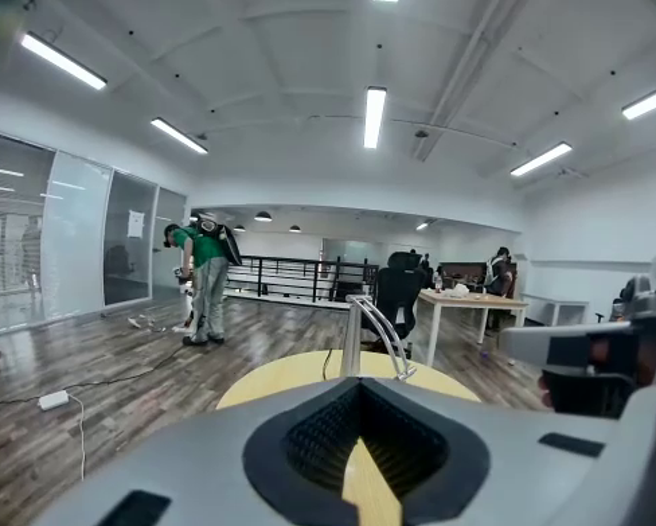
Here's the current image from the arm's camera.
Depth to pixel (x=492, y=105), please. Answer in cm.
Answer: Around 192.2 cm.
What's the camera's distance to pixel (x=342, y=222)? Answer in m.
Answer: Looks like 5.455 m.
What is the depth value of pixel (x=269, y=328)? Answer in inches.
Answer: Somewhere near 107.6 in.
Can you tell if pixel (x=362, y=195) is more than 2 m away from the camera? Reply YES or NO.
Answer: YES.
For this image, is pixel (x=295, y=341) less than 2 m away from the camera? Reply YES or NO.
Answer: NO.
